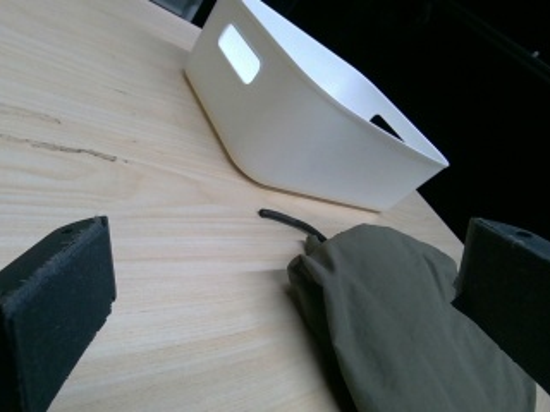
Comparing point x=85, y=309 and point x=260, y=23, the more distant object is point x=260, y=23.
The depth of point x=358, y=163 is 13 inches.
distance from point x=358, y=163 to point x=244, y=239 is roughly 6 inches
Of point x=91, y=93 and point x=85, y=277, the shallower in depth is point x=85, y=277.
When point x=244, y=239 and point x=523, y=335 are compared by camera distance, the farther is point x=244, y=239.
